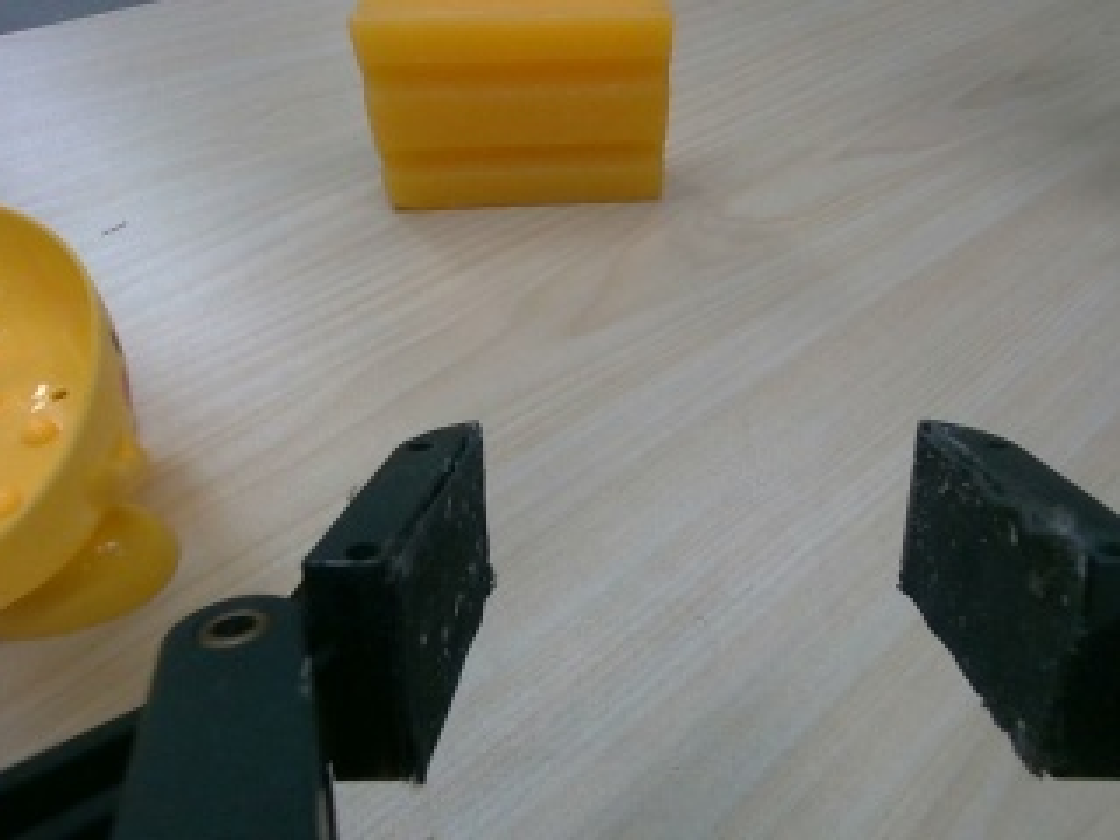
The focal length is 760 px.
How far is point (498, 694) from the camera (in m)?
0.170
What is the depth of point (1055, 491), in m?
0.081
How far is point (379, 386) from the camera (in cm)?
23.0
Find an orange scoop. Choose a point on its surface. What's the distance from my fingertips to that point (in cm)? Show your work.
Where the fingertips would meet: at (701, 470), depth: about 11.4 cm
Orange scoop: at (33, 554), depth: about 15.0 cm
Ahead = object depth - fingertip depth = 15.0 - 11.4 = 3.6 cm
Right of the fingertips: about -13.0 cm
Down from the fingertips: about 1.9 cm
Total distance = sqrt(ahead^2 + right^2 + down^2) = sqrt(3.6^2 + (-13.0)^2 + 1.9^2) = 13.6 cm
